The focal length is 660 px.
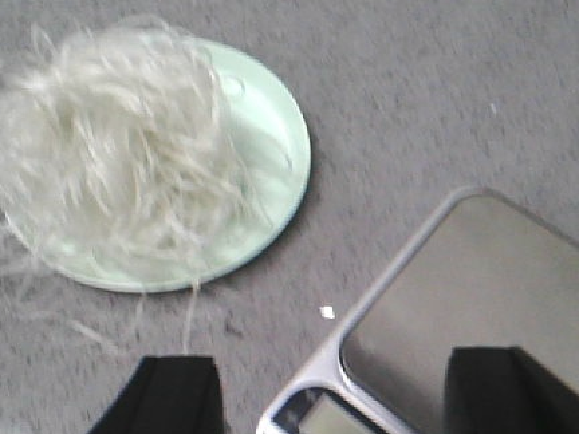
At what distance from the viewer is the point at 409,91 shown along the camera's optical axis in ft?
1.49

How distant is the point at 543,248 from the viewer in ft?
1.18

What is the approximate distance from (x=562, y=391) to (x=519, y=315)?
0.26 metres

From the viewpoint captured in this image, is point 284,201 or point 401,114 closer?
point 284,201

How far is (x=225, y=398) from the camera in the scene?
35.4cm

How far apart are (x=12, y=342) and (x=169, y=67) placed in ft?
0.56

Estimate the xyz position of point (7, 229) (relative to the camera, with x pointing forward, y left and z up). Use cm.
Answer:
(39.9, 16.6, -0.8)

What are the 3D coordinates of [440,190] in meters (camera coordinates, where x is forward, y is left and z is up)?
(0.418, -0.096, 0.017)

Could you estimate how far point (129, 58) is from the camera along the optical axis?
0.34 meters

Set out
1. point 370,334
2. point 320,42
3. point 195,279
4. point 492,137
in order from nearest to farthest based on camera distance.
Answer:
1. point 370,334
2. point 195,279
3. point 492,137
4. point 320,42

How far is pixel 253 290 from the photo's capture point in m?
0.38

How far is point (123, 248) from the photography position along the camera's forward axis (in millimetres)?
350

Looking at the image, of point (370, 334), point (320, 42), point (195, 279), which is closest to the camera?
point (370, 334)

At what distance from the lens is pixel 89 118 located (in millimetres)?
343

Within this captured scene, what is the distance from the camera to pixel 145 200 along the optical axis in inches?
13.36

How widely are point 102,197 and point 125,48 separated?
0.08 metres

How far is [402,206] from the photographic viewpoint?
1.350 ft

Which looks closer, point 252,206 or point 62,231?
point 62,231

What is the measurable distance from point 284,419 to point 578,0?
1.281 ft

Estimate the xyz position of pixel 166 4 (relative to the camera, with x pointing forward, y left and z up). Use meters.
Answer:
(0.487, 0.089, 0.154)

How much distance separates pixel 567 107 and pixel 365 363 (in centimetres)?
24.9

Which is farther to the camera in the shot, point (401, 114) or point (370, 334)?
point (401, 114)
